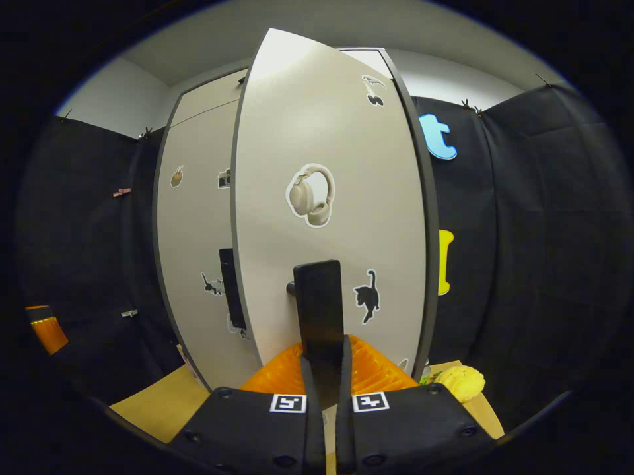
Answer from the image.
Query: what depth is the spot at (378, 264) at
Result: 0.174 m
Query: Which sits in front relative to the camera, the spot at (175, 266) or the spot at (442, 302)?
Result: the spot at (175, 266)
Query: What distance is the spot at (247, 279) from the camera at?
Result: 0.109 m
Query: What's the distance from my viewpoint to the spot at (477, 366)?
Result: 0.621 m
